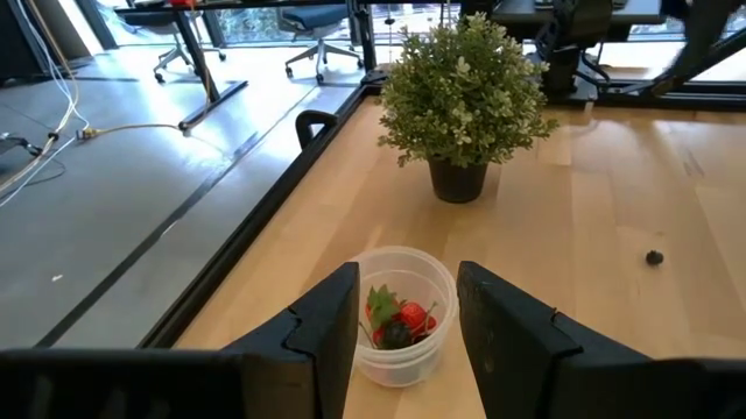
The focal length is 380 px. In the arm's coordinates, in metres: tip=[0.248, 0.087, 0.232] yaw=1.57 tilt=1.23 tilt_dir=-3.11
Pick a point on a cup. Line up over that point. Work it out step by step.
Cup: pixel (396, 314)
Spot straight below the gripper: below the picture
Error right in the picture ≈ -0.014 m
Error up in the picture ≈ 0.133 m
Picture right, in the arm's axes = (cos(yaw), sin(yaw)) = (cos(1.57), sin(1.57)) = (0.001, 1.000)
Picture up, in the arm's axes = (-sin(yaw), cos(yaw)) = (-1.000, 0.001)
Move = error right × picture right + error up × picture up = -0.014 × (0.001, 1.000) + 0.133 × (-1.000, 0.001) = (-0.133, -0.014) m
New position = tip + move = (0.248, 0.087) + (-0.133, -0.014) = (0.115, 0.073) m
Length of the move = √((-0.133)² + (-0.014)²) = 0.134 m
Lined up to begin with (within 0.02 m)? 0.134 ≥ 0.02, so no
